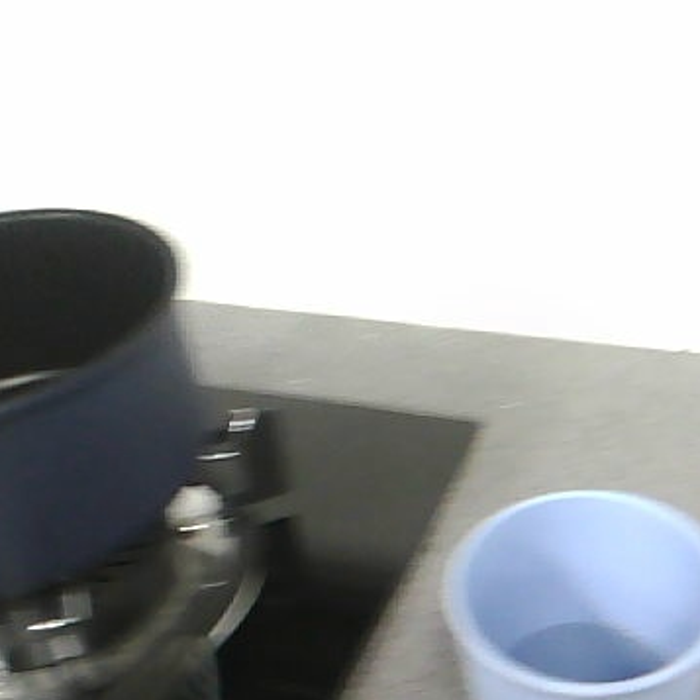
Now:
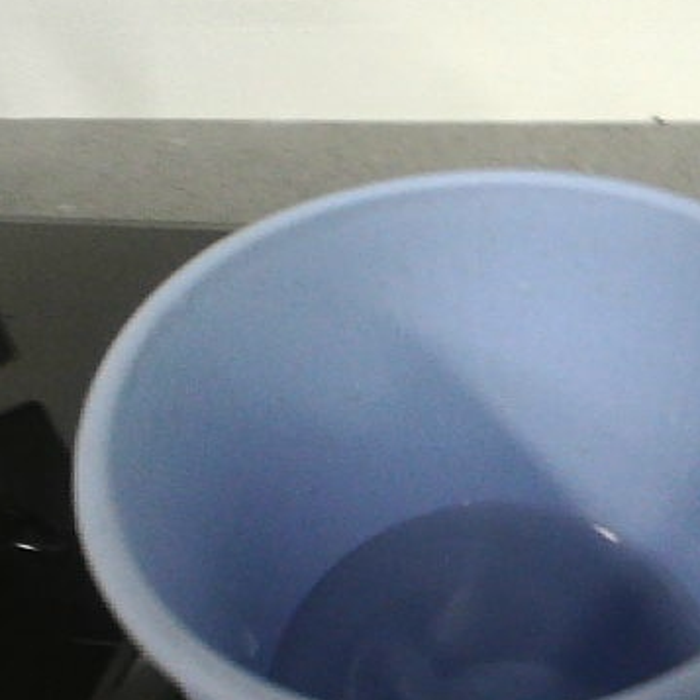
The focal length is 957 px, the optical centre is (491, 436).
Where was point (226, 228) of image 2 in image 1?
[397, 407]
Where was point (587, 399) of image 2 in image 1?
[601, 568]
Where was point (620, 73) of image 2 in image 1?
[659, 319]
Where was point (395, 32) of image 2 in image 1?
[512, 282]
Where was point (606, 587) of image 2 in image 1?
[605, 653]
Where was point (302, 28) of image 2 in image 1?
[452, 274]
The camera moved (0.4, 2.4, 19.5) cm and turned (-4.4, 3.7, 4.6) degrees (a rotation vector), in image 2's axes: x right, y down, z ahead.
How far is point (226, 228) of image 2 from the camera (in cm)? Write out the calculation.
Match in image 1: (397, 407)
Lens distortion: small
With the camera's turn undone = (397, 407) rotated by (4.4, -3.7, -4.6) degrees = (328, 343)
Disparity in y = 343 - 228 = 115 px
Pixels from centre = 343 - 436 = -93 px
Depth = (focal length * move down - pixels from centre * move ahead) / disparity = (957 * 2.4 - (-93) * 19.5) / 115 = (2296.8 - (-1813.5)) / 115 = 4110.3 / 115 = 35.7 cm
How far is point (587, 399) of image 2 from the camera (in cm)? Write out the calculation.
Match in image 1: (601, 568)
Lens distortion: small
With the camera's turn undone = (601, 568) rotated by (4.4, -3.7, -4.6) degrees = (545, 487)
Disparity in y = 487 - 399 = 88 px
Pixels from centre = 487 - 436 = 51 px
Depth = (focal length * move down - pixels from centre * move ahead) / disparity = (957 * 2.4 - 51 * 19.5) / 88 = (2296.8 - 994.5) / 88 = 1302.3 / 88 = 14.8 cm
